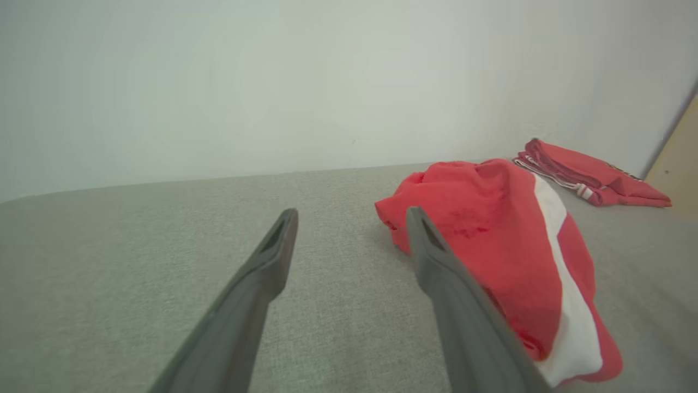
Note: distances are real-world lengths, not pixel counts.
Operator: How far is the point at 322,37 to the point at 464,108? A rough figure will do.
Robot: Roughly 37 cm
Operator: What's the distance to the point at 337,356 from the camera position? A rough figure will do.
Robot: Roughly 18 cm
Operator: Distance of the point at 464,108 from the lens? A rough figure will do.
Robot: Roughly 63 cm
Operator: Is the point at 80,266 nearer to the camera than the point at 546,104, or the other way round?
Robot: The point at 80,266
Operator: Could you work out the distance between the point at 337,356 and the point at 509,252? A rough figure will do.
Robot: Roughly 13 cm
